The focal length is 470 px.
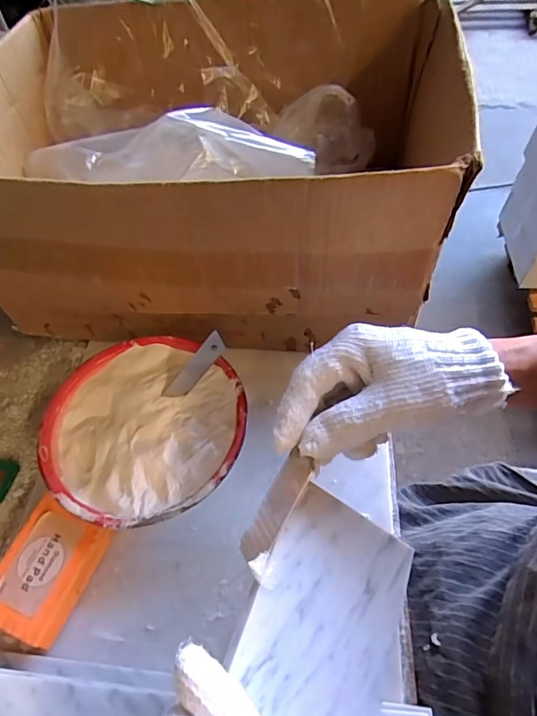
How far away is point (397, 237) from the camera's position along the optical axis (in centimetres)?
33.2

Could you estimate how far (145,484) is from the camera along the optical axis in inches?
13.96

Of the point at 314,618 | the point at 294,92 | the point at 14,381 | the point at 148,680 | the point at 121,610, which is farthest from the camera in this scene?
the point at 294,92

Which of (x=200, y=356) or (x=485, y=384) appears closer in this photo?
(x=485, y=384)

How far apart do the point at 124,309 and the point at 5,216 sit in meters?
0.12

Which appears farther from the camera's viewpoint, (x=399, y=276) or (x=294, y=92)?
(x=294, y=92)

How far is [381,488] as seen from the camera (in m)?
0.40

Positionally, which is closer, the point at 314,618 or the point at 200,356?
the point at 314,618

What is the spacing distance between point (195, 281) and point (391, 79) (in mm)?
304

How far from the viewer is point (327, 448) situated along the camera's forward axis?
273mm

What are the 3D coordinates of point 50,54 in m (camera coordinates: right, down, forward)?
(-0.244, -0.340, 0.513)

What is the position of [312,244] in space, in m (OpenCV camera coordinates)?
(0.031, -0.082, 0.338)

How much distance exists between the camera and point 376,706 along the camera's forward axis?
272 mm

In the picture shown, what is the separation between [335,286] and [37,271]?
258 millimetres

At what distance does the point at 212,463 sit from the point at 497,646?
0.25 meters

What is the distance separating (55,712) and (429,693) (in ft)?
0.89

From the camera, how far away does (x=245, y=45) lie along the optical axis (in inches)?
19.95

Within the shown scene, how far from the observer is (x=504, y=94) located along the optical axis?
2005 millimetres

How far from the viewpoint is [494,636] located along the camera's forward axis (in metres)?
0.37

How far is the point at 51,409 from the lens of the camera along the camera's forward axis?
1.303 feet

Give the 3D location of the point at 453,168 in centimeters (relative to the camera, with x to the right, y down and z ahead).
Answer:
(11.3, -11.6, 28.9)

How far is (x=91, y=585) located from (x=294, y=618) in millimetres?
181

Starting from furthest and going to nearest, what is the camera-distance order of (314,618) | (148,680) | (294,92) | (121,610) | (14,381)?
(294,92), (14,381), (121,610), (148,680), (314,618)
